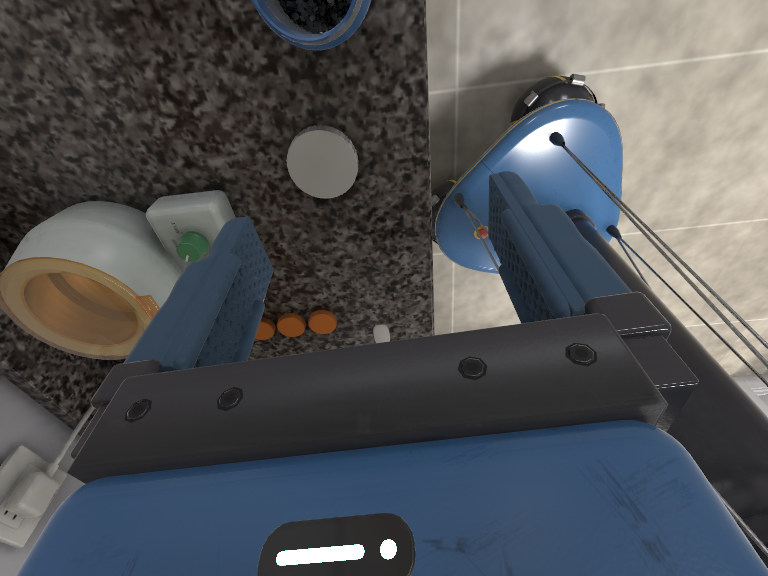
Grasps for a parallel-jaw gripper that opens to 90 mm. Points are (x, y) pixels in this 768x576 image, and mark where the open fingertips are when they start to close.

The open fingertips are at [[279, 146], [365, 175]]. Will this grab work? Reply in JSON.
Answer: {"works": true}

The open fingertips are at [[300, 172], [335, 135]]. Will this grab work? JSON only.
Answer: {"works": false, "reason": "too_narrow"}

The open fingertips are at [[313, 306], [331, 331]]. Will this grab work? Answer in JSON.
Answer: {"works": true}

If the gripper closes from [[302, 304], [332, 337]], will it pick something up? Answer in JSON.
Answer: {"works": true}

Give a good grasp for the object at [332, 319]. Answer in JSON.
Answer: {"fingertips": [[309, 303], [334, 334]]}

